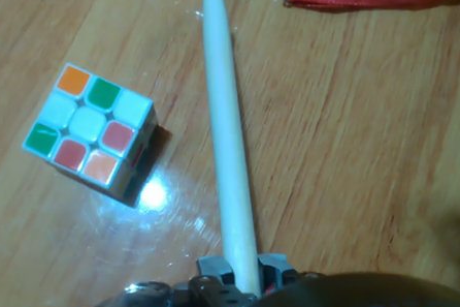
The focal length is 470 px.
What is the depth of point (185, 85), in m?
0.315
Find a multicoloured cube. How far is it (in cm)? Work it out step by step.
Location: (96, 123)
Edge pixels: (71, 175), (116, 85)
Span in pixels = sqrt((116 - 71)^2 + (175 - 85)^2) = 101 px
Actual span ≈ 5.5 cm
Distance = focal length * actual span / span in pixels = 470 * 5.5 / 101 = 25.6 cm
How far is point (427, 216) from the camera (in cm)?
28.9
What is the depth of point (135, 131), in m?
0.253
